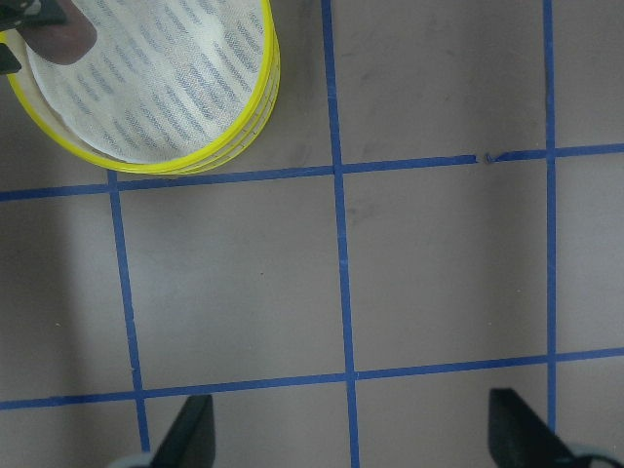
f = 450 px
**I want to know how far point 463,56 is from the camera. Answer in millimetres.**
483 millimetres.

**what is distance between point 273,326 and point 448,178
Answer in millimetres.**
258 millimetres.

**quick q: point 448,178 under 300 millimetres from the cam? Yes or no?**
No.

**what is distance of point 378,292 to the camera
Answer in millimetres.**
514 millimetres.

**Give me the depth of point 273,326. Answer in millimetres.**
515 millimetres.

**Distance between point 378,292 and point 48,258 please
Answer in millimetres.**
370 millimetres.

